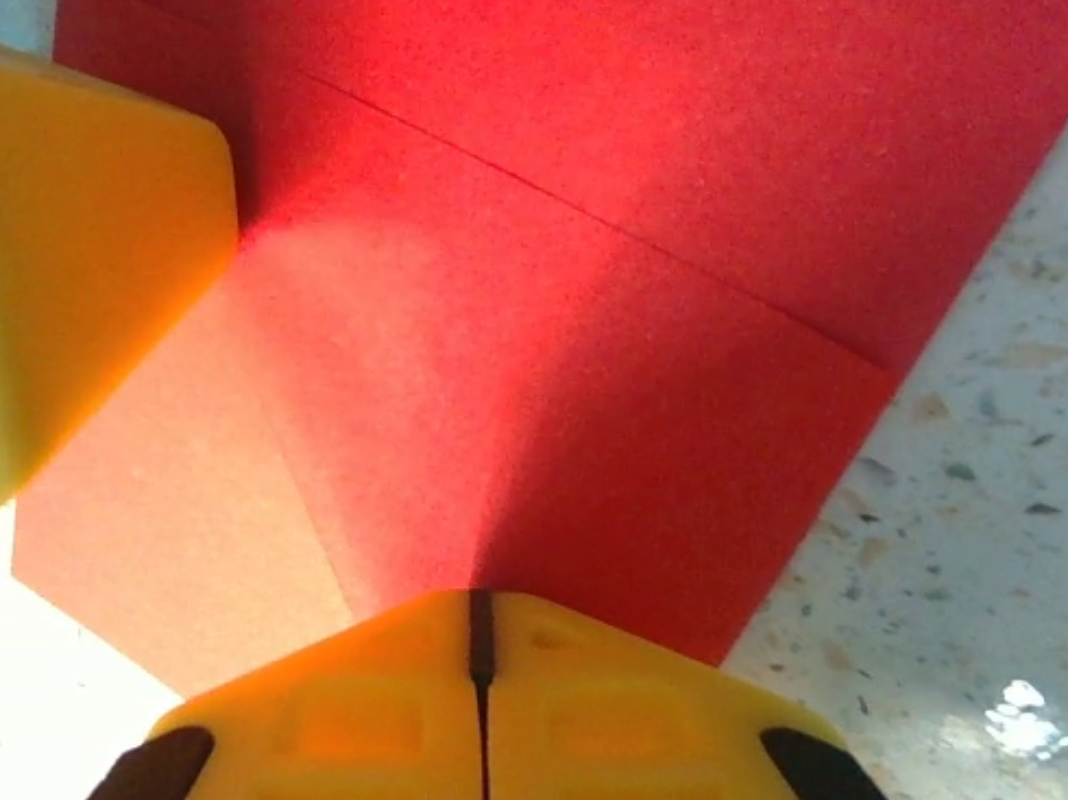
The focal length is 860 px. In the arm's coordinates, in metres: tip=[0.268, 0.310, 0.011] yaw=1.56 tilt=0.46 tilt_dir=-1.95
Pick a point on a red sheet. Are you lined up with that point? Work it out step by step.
Red sheet: pixel (709, 73)
Spot straight below the gripper: (493, 624)
Gap right in the picture ~ 0.019 m
Gap up in the picture ~ 0.059 m
Picture right, in the arm's axes = (cos(yaw), sin(yaw)) = (cos(1.56), sin(1.56)) = (0.011, 1.000)
Picture up, in the arm's axes = (-sin(yaw), cos(yaw)) = (-1.000, 0.011)
Move = gap right * picture right + gap up * picture up = 0.019 * (0.011, 1.000) + 0.059 * (-1.000, 0.011) = (-0.059, 0.020) m
New position = tip + move = (0.268, 0.310) + (-0.059, 0.020) = (0.209, 0.330) m
Distance to move = sqrt((-0.059)**2 + 0.020**2) = 0.062 m
Lined up (within 0.02 m)? 0.062 >= 0.02, so no
